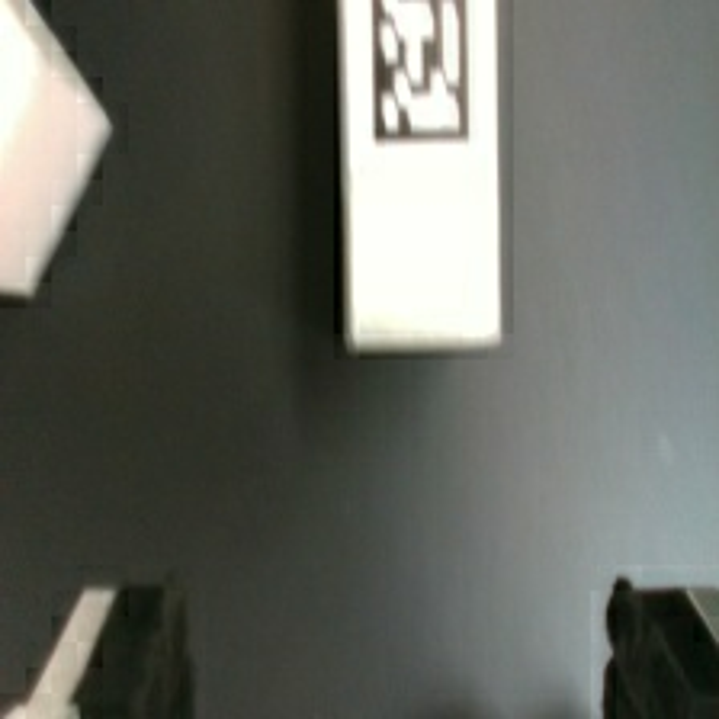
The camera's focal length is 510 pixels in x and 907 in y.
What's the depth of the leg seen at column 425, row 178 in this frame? It's 10.2 centimetres away.
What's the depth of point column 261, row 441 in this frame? It's 12.7 centimetres away.
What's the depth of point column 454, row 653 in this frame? It's 13.1 centimetres away.
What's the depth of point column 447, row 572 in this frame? It's 13.1 centimetres away.
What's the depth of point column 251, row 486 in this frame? It's 12.7 centimetres away.
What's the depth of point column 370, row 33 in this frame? It's 10.2 centimetres away.
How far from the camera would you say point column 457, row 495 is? Maybe 13.1 centimetres.
